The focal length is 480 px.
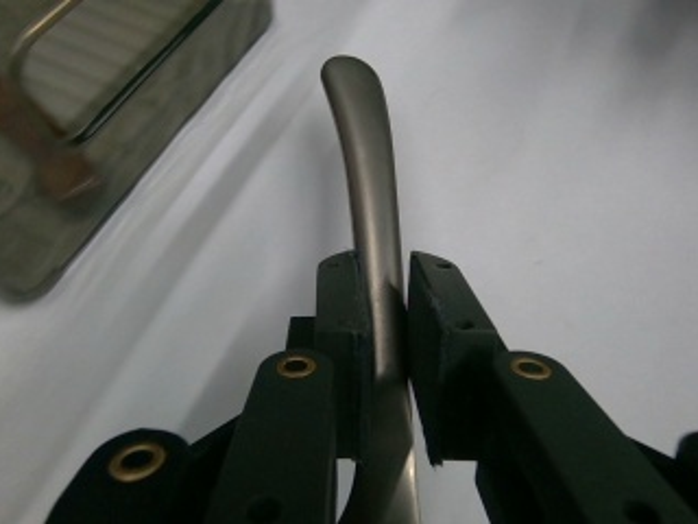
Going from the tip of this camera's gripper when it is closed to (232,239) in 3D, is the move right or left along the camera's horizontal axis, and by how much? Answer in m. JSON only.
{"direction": "left", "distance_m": 0.045}

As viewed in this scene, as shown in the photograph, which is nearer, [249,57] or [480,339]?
[480,339]

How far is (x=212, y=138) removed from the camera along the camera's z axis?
0.543 ft

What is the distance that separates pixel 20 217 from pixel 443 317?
106mm

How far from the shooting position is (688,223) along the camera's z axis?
168mm

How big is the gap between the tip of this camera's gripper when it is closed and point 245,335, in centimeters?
4.5

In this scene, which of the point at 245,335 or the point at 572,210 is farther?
the point at 572,210

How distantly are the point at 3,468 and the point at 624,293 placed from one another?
183 millimetres

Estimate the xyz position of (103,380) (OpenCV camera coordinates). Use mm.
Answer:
(-66, 32, 126)

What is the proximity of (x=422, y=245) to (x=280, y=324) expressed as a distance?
5.2 cm

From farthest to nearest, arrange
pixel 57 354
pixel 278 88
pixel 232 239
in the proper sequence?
pixel 278 88 > pixel 232 239 > pixel 57 354

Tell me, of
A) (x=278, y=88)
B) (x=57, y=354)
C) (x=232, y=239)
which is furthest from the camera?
(x=278, y=88)

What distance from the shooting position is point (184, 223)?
15.0 centimetres

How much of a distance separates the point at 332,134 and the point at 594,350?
112 mm

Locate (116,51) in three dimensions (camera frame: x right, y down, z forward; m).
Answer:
(-0.060, -0.055, 0.121)

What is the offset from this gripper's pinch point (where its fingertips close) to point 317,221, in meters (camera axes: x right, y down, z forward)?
(-0.018, -0.021, 0.041)

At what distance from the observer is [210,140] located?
0.165 metres

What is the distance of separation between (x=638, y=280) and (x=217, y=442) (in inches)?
5.78

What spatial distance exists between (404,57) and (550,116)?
0.063 m

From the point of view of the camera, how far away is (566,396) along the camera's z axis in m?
0.062

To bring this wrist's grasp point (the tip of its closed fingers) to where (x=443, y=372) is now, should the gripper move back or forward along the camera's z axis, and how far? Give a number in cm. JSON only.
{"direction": "back", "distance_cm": 4.0}

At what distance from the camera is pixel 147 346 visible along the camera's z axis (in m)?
0.131

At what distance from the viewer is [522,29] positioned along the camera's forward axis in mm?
209

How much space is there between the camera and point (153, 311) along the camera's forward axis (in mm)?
136

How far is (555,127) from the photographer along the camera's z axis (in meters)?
0.184

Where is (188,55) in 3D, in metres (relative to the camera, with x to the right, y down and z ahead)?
(-0.051, -0.066, 0.150)

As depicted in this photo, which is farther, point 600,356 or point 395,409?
point 600,356
